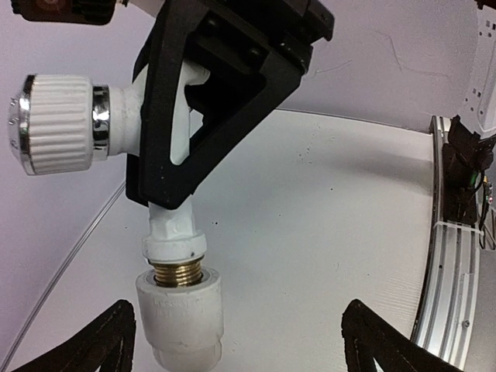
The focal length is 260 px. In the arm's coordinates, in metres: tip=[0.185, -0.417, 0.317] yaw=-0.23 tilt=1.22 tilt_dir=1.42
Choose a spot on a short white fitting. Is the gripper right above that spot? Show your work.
Short white fitting: at (183, 321)
Where the gripper would land: (290, 363)
Gap right in the picture ≈ -0.022 m
Gap up in the picture ≈ -0.004 m
Picture right, in the arm's axes = (cos(yaw), sin(yaw)) = (cos(-0.23), sin(-0.23)) = (0.974, -0.228)
Picture up, in the arm's axes = (-sin(yaw), cos(yaw)) = (0.228, 0.974)
Move = gap right · picture right + gap up · picture up = -0.022 · (0.974, -0.228) + (-0.004) · (0.228, 0.974) = (-0.022, 0.001) m
New position = tip + move = (0.185, -0.417) + (-0.022, 0.001) = (0.163, -0.416) m
Distance to move = √((-0.022)² + 0.001²) = 0.022 m
Lined up (within 0.02 m)? 0.022 ≥ 0.02, so no
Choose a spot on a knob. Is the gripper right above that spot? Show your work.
Knob: at (59, 114)
Where the gripper would land: (290, 363)
Gap right in the picture ≈ -0.041 m
Gap up in the picture ≈ 0.036 m
Picture right, in the arm's axes = (cos(yaw), sin(yaw)) = (cos(-0.23), sin(-0.23)) = (0.974, -0.228)
Picture up, in the arm's axes = (-sin(yaw), cos(yaw)) = (0.228, 0.974)
Move = gap right · picture right + gap up · picture up = -0.041 · (0.974, -0.228) + 0.036 · (0.228, 0.974) = (-0.032, 0.044) m
New position = tip + move = (0.185, -0.417) + (-0.032, 0.044) = (0.153, -0.373) m
Distance to move = √((-0.032)² + 0.044²) = 0.054 m
Lined up (within 0.02 m)? 0.054 ≥ 0.02, so no
